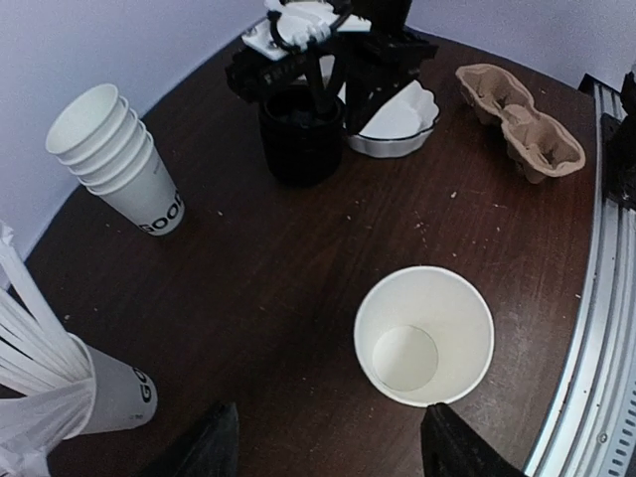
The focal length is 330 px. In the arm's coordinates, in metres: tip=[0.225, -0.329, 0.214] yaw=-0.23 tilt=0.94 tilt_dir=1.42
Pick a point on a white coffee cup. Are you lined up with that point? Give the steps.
White coffee cup: at (424, 328)
Where the gripper would land if it went straight down: (356, 419)
Offset right in the image ≈ 0.064 m
Offset up in the image ≈ 0.078 m
Image right, in the arm's axes = (cos(yaw), sin(yaw)) = (cos(-0.23), sin(-0.23)) = (0.974, -0.228)
Image up, in the arm's axes = (-sin(yaw), cos(yaw)) = (0.228, 0.974)
Move = offset right · image right + offset up · image up = 0.064 · (0.974, -0.228) + 0.078 · (0.228, 0.974) = (0.080, 0.061) m
Target = tip + move = (0.225, -0.329) + (0.080, 0.061) = (0.305, -0.268) m
Length of the move = √(0.080² + 0.061²) = 0.101 m
Lined up (within 0.02 m)? 0.101 ≥ 0.02, so no
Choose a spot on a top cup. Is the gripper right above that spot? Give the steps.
Top cup: at (74, 134)
Where the gripper would land if it went straight down: (356, 419)
Offset right in the image ≈ -0.259 m
Offset up in the image ≈ 0.223 m
Image right, in the arm's axes = (cos(yaw), sin(yaw)) = (cos(-0.23), sin(-0.23)) = (0.974, -0.228)
Image up, in the arm's axes = (-sin(yaw), cos(yaw)) = (0.228, 0.974)
Move = offset right · image right + offset up · image up = -0.259 · (0.974, -0.228) + 0.223 · (0.228, 0.974) = (-0.201, 0.276) m
Target = tip + move = (0.225, -0.329) + (-0.201, 0.276) = (0.024, -0.053) m
Length of the move = √((-0.201)² + 0.276²) = 0.341 m
Lined up (within 0.02 m)? 0.341 ≥ 0.02, so no
